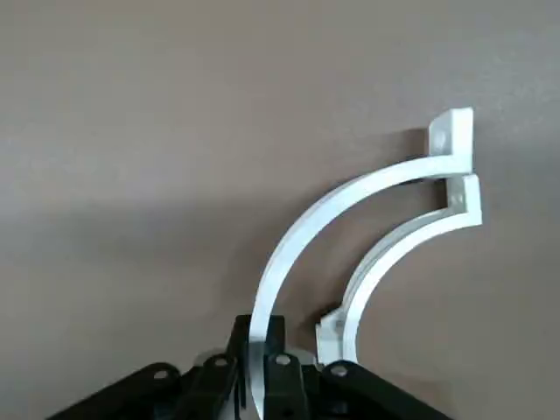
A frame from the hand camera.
Q1. Depth of the large clamp at (350, 197) from the viewer? No need to be exact.
A1. 131 mm

Q2. How far away from the viewer does the small clamp at (394, 254) sit? No need to be exact.
A2. 145 mm

Q3. Give me the depth of the surface at (57, 248). No need to be exact.
A3. 174 mm

